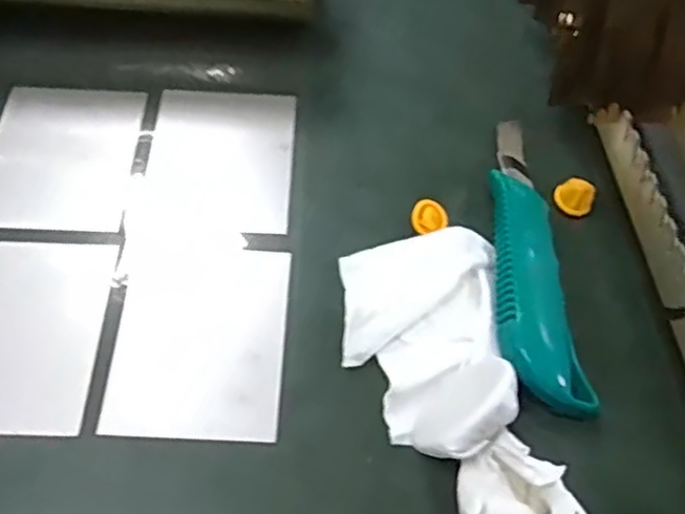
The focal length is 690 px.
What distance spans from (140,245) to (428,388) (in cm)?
16.5

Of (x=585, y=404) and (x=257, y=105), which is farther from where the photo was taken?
(x=257, y=105)

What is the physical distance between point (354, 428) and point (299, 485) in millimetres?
35

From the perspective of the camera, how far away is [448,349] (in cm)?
33.1

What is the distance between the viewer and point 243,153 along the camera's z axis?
1.294 feet

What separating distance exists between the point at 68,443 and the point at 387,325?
0.153 m

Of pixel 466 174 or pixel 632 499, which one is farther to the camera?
pixel 466 174

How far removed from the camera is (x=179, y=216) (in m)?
0.373

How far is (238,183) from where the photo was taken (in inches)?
15.11

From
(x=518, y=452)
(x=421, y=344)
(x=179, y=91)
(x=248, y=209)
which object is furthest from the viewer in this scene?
(x=179, y=91)

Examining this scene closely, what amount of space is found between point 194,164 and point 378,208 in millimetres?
107

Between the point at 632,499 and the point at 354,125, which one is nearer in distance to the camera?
the point at 632,499

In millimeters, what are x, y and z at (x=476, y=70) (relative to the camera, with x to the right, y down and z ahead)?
(85, -118, 437)

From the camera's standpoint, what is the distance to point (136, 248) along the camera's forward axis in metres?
0.360

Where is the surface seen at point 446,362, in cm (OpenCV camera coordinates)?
(4.9, 5.0, 32.7)

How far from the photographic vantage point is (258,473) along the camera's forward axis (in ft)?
1.002

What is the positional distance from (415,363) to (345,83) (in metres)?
0.187

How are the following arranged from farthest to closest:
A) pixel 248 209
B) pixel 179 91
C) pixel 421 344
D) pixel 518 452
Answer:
pixel 179 91
pixel 248 209
pixel 421 344
pixel 518 452

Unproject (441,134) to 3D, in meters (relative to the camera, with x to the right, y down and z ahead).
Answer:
(0.059, -0.073, 0.411)

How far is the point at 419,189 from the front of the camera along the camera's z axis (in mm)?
389

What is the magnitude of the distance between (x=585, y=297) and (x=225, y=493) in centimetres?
21.0

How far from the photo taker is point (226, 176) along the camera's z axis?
387 millimetres

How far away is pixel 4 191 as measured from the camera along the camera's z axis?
0.374 m
